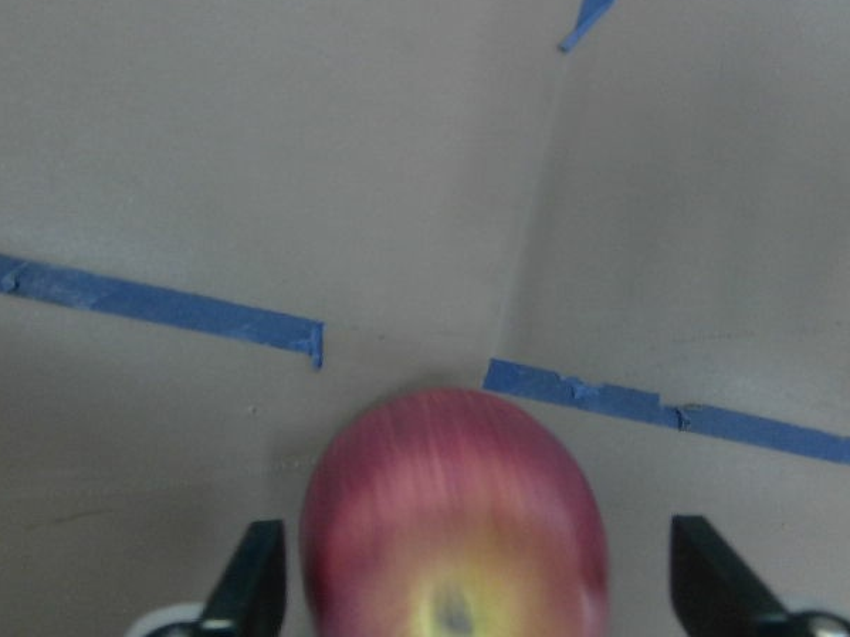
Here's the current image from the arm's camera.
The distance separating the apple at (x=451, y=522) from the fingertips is 2.3 cm.
